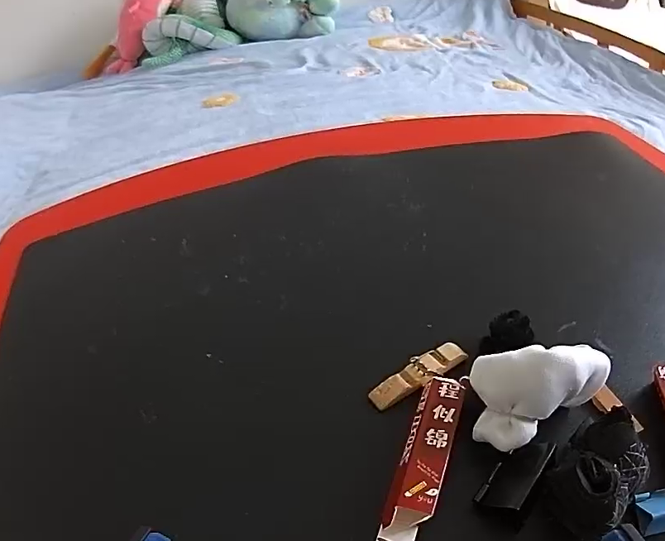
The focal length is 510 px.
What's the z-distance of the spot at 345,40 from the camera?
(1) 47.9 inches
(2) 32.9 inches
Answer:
1
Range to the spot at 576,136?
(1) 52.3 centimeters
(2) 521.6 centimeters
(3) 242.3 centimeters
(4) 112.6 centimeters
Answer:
1
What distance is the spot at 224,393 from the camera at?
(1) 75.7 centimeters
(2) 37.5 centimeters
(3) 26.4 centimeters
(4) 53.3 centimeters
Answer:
3
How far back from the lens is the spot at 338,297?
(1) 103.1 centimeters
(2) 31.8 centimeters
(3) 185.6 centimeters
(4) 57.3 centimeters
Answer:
2
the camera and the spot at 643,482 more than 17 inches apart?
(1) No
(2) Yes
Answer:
1
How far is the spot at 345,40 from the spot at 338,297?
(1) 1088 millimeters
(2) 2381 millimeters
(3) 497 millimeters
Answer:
1
